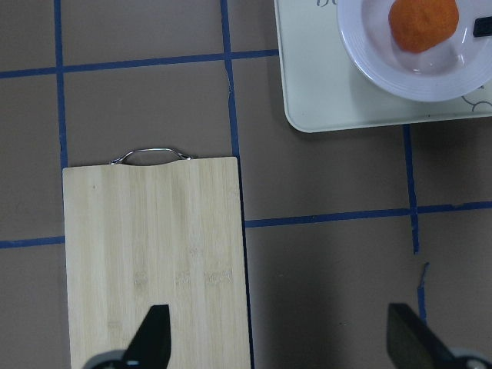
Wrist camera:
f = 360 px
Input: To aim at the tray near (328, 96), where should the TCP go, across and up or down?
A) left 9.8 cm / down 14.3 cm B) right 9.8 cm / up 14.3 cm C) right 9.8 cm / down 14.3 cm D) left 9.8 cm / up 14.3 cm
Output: B)
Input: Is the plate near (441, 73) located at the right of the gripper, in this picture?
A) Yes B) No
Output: A)
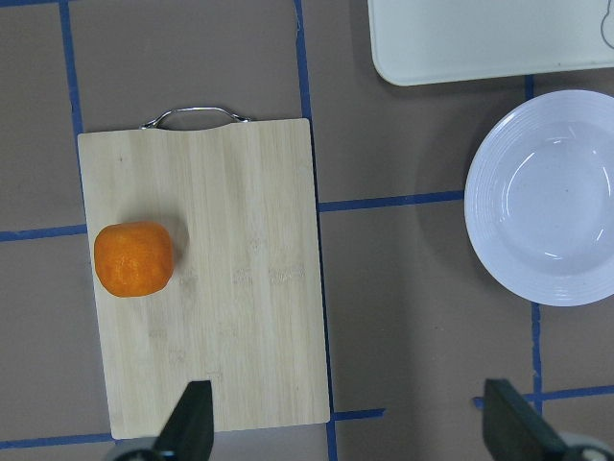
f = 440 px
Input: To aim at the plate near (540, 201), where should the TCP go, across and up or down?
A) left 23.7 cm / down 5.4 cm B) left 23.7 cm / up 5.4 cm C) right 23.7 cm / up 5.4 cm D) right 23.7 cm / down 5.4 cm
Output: C)
